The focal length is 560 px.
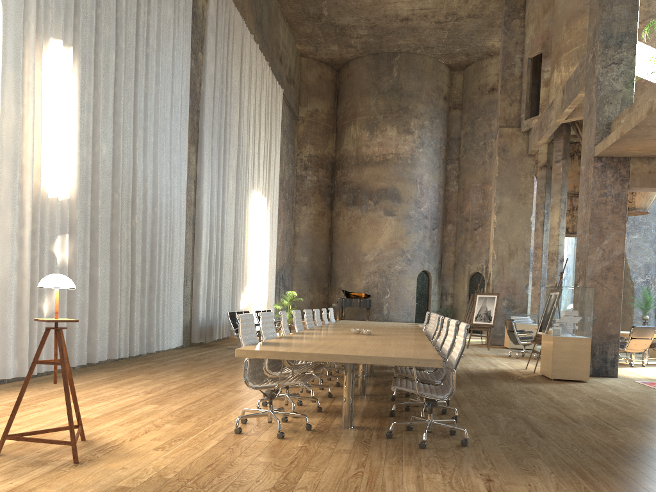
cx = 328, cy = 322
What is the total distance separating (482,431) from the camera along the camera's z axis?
5261mm

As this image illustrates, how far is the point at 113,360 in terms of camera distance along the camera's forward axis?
9487 millimetres

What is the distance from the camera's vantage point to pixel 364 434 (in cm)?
498

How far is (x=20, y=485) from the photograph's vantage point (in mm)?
3351

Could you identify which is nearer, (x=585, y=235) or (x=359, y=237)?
(x=585, y=235)

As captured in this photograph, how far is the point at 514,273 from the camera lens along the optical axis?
16.8 metres

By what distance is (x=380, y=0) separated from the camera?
63.7 ft

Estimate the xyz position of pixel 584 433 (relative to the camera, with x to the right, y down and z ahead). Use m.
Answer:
(2.44, 1.06, 5.35)

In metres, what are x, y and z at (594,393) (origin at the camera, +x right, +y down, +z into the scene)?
(3.79, 1.01, 7.99)

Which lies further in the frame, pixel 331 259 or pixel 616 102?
pixel 331 259

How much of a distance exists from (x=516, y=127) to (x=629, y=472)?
48.5 ft

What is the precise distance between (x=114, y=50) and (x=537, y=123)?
37.5 feet

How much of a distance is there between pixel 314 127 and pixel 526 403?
797 inches

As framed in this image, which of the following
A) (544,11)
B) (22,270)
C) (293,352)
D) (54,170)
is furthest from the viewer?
(544,11)

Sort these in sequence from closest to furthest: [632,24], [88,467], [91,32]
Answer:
[88,467]
[91,32]
[632,24]

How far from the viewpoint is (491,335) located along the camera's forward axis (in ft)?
55.6

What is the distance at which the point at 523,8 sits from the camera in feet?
54.4

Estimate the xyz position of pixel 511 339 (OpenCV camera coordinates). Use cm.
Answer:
(430, 40, 1319)

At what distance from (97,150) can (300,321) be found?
4.02 meters

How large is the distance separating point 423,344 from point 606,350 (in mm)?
5853

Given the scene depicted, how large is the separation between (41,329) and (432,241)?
19.2 meters

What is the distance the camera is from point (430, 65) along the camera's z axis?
23705 millimetres
